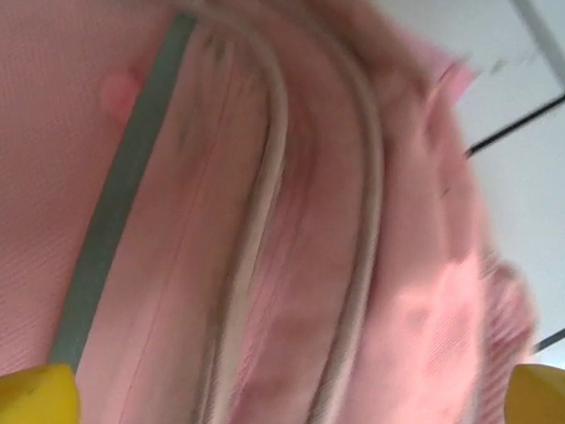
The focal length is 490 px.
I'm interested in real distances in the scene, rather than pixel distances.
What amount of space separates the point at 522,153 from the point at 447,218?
118 millimetres

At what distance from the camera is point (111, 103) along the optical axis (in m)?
0.158

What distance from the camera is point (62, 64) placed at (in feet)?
0.537

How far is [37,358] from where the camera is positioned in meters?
0.156

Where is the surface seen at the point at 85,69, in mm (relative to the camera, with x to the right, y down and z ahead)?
(-65, -47, 162)

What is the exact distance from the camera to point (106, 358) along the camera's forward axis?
149 millimetres

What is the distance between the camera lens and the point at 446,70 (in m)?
0.243

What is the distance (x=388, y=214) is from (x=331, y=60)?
0.174ft

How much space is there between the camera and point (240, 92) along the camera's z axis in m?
0.143

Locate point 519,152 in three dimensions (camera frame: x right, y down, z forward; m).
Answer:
(0.117, -0.029, 0.241)

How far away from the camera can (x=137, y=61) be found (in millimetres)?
155

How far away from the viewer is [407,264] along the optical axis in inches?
5.67

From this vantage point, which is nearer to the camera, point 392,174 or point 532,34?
point 392,174

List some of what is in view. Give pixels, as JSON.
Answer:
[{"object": "duller grey band", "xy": [117, 208]}]

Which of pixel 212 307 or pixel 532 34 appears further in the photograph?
pixel 532 34

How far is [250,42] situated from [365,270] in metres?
0.075

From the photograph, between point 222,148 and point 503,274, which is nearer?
point 222,148

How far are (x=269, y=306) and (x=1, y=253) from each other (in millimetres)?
89
